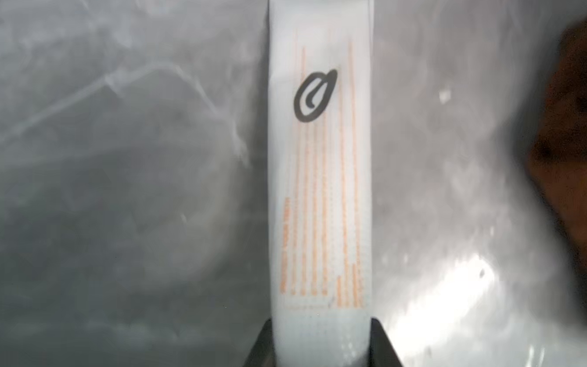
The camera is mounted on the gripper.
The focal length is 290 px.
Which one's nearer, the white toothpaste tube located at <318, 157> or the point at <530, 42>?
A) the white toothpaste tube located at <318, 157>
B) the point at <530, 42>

A)

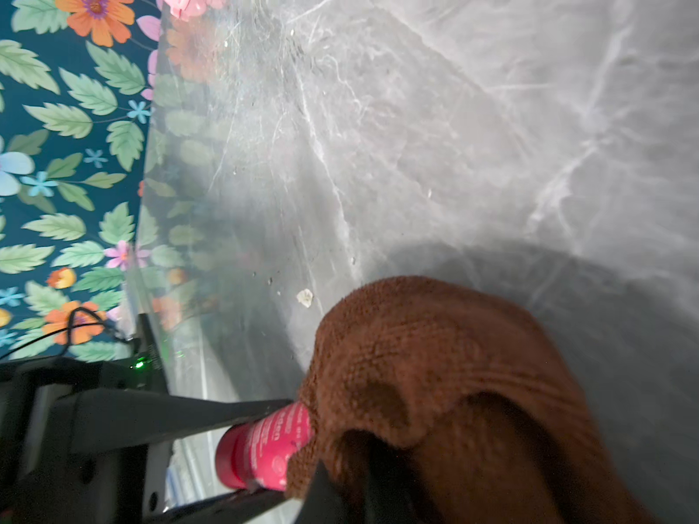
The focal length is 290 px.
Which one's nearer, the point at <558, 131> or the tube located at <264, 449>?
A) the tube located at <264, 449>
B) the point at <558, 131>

B)

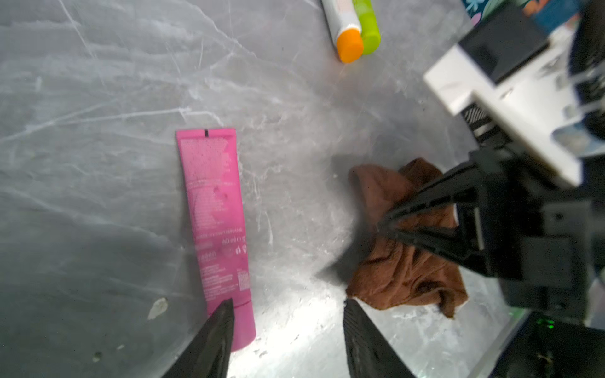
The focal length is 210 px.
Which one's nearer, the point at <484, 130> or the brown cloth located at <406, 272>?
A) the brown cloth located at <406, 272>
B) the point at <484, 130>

B)

